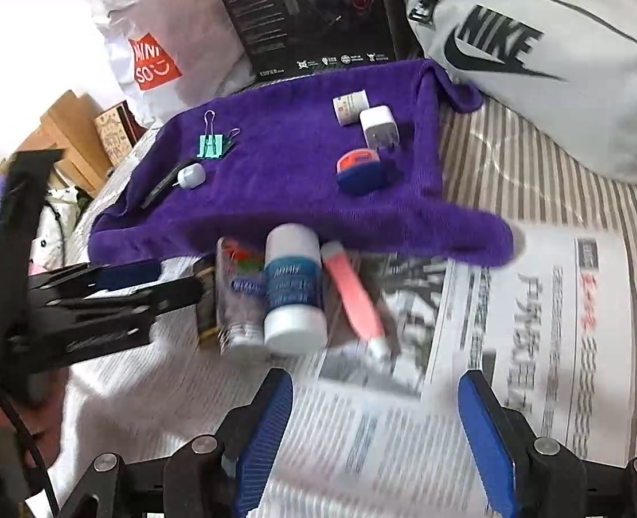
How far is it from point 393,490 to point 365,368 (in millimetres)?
70

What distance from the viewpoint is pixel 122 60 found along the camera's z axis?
42.1 cm

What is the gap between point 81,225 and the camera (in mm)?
452

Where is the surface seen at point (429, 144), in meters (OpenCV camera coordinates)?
(0.074, -0.080, 0.225)

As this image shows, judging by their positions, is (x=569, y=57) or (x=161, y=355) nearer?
(x=569, y=57)

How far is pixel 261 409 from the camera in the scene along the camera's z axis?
0.09 metres

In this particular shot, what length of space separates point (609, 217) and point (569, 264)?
0.215ft

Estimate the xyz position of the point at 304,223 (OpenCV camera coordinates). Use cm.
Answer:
(-0.9, -2.2, 22.3)

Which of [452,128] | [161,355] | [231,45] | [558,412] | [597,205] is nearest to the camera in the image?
[558,412]

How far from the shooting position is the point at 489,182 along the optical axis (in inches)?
9.24

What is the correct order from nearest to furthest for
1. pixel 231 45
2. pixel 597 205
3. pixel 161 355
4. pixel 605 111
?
pixel 605 111 < pixel 597 205 < pixel 161 355 < pixel 231 45

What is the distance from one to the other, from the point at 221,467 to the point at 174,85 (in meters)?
0.50

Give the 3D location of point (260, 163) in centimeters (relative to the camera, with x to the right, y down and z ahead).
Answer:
(-5.8, -9.2, 33.2)

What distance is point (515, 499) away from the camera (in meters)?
0.05

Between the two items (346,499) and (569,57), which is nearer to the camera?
(346,499)

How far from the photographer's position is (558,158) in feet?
0.74

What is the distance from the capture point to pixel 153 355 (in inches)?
9.80

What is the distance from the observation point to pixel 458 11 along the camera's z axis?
0.818ft

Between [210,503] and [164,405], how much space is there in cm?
18.7

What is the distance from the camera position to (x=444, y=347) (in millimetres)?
178

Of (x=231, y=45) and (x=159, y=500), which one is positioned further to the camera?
(x=231, y=45)

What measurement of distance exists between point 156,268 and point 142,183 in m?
0.15

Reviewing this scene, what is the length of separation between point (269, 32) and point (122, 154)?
63.9cm
